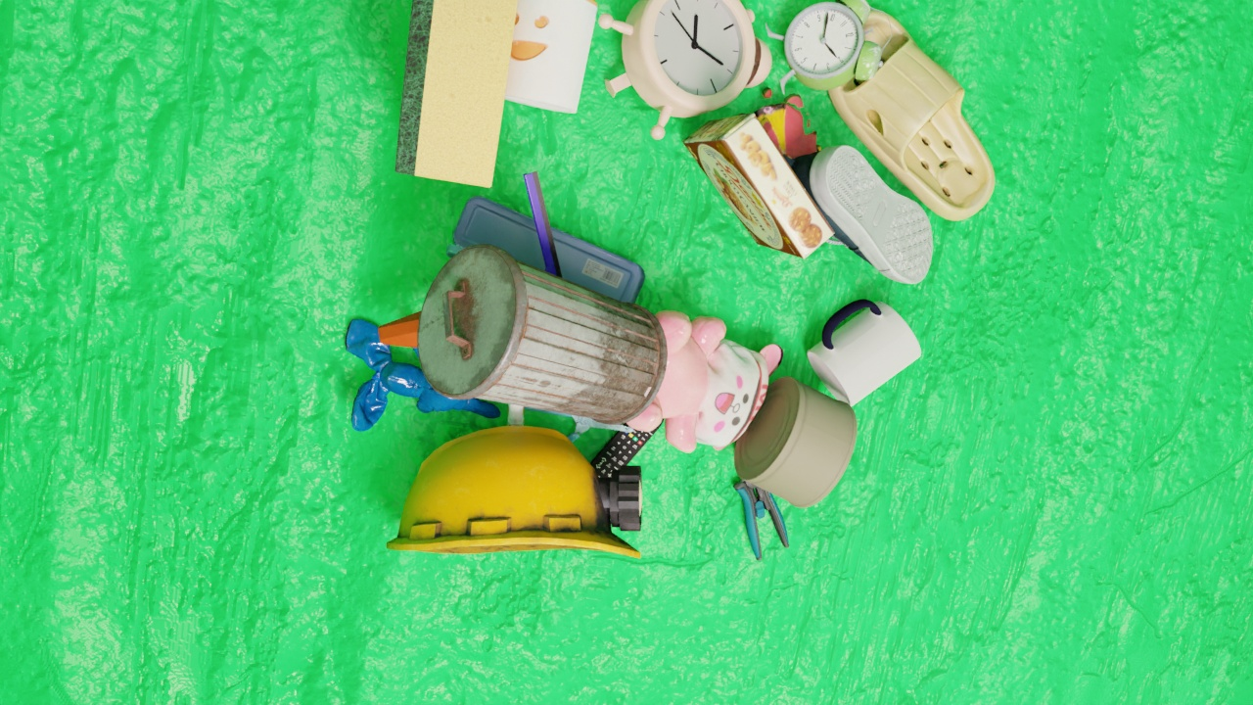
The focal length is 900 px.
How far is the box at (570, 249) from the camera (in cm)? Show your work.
Edges: (457, 224), (644, 276)
Actual size parallel to the image plane ≈ 19.9 cm
Size in pixels = √((644 − 457)² + (276 − 224)²) = 194 px
Depth = focal length × actual size ÷ size in pixels = 900 × 19.9 ÷ 194 = 92.3 cm
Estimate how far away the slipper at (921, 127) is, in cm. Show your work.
Edges: (871, 9), (966, 218)
Actual size parallel to the image plane ≈ 24.7 cm
Size in pixels = √((966 − 871)² + (218 − 9)²) = 230 px
Depth = focal length × actual size ÷ size in pixels = 900 × 24.7 ÷ 230 = 96.7 cm
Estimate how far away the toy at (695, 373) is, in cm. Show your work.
Edges: (721, 320), (668, 443)
Actual size parallel to the image plane ≈ 14.1 cm
Size in pixels = √((721 − 668)² + (443 − 320)²) = 134 px
Depth = focal length × actual size ÷ size in pixels = 900 × 14.1 ÷ 134 = 94.7 cm
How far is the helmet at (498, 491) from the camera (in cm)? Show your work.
Edges: (386, 547), (638, 552)
Actual size parallel to the image plane ≈ 25.7 cm
Size in pixels = √((638 − 386)² + (552 − 547)²) = 252 px
Depth = focal length × actual size ÷ size in pixels = 900 × 25.7 ÷ 252 = 91.8 cm
